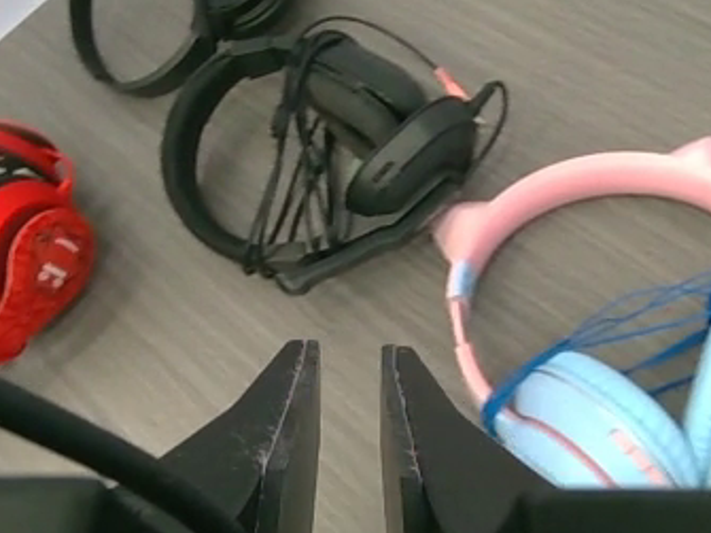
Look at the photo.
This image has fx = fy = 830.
From the middle of the image, which direction, left or right, should a sideways sweep go so that it reaches the border having never met the pink headphones?
Answer: left
Answer false or true: the black headset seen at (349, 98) is to the left of the pink headphones.
Answer: true
On a round trip from its current spot to the thin headband and back, does the gripper's outbound leg head left in the camera view?
Answer: no
To place a caption next to the thin headband inside the gap between the thin headband and the gripper, should it sit to the right or left of the thin headband?
Answer: left
